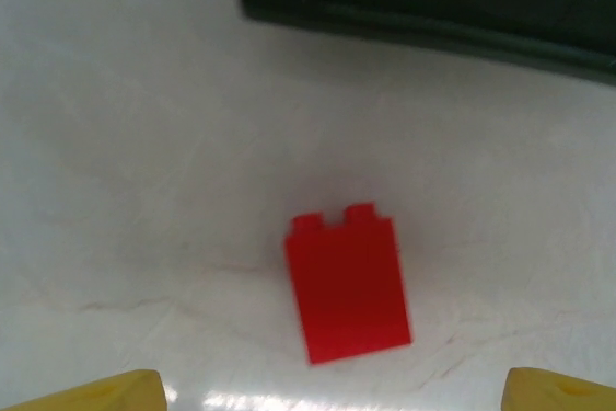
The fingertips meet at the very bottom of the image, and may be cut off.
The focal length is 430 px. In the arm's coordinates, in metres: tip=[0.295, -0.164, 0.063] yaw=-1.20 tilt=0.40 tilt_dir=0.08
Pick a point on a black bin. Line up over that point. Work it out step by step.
Black bin: at (467, 10)
Where the gripper would land: (319, 344)
Gap right in the picture ≈ 0.033 m
Gap up in the picture ≈ 0.084 m
Picture right, in the arm's axes = (cos(yaw), sin(yaw)) = (cos(-1.20), sin(-1.20)) = (0.362, -0.932)
Picture up, in the arm's axes = (-sin(yaw), cos(yaw)) = (0.932, 0.362)
Move = gap right × picture right + gap up × picture up = 0.033 × (0.362, -0.932) + 0.084 × (0.932, 0.362) = (0.090, 0.000) m
Target = tip + move = (0.295, -0.164) + (0.090, 0.000) = (0.385, -0.164) m
Distance to move = √(0.090² + 0.000²) = 0.090 m
Lined up to begin with (within 0.02 m)? 0.090 ≥ 0.02, so no
